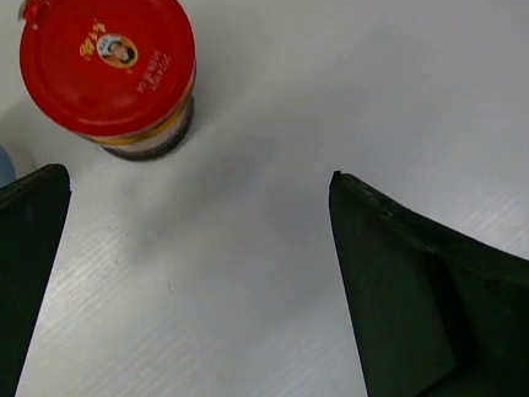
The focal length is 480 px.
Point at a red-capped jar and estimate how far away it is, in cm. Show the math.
Location: (108, 64)
Edges: (21, 64), (194, 64)
Apparent size = 194 - 21 = 173 px
Real size ~ 6.4 cm
Distance from the camera = focal length * real size / apparent size = 480 * 6.4 / 173 = 17.8 cm
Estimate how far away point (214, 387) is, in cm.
28.9
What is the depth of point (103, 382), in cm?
28.6
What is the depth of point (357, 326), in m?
0.120
